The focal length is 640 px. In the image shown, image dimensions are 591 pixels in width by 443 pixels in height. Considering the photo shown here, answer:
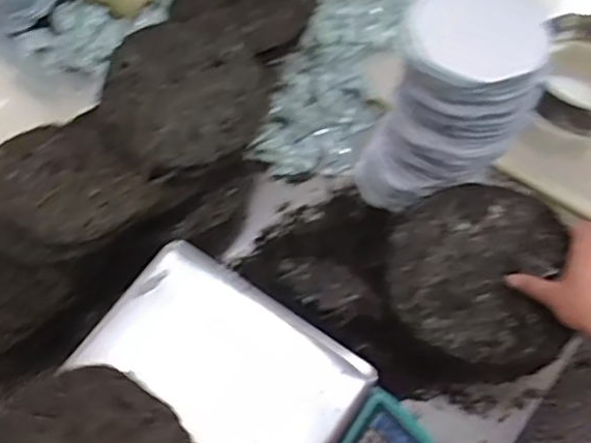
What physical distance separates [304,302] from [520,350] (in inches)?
8.90

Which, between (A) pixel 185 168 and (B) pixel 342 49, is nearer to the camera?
(A) pixel 185 168

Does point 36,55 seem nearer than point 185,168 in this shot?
No

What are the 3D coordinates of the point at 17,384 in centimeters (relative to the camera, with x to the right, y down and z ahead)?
(-30.8, 18.1, 67.1)

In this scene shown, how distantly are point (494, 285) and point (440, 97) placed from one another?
20.4 centimetres

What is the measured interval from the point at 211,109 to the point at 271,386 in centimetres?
35.1

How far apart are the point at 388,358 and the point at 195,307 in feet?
0.85

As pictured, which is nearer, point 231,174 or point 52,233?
point 52,233

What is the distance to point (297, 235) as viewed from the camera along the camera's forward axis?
80.3cm

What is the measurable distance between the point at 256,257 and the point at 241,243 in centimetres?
2.7

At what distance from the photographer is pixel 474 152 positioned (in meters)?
0.71

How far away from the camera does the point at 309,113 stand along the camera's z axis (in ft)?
2.90

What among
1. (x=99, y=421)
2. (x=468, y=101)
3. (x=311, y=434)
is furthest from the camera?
(x=468, y=101)

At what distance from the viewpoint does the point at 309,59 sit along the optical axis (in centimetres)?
89.3

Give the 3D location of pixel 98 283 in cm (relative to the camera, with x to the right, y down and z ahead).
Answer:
(-22.5, 7.0, 70.7)

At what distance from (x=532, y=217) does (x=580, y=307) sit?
118 mm

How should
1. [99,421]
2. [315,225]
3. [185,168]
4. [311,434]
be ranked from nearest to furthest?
[99,421], [311,434], [185,168], [315,225]

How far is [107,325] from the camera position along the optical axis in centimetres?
57.1

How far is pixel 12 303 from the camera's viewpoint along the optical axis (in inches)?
25.01

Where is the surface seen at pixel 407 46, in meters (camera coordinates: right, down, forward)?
(0.108, -0.172, 0.653)

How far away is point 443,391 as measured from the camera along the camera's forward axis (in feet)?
2.39

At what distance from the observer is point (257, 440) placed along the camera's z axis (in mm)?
525

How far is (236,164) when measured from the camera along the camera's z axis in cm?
77.2
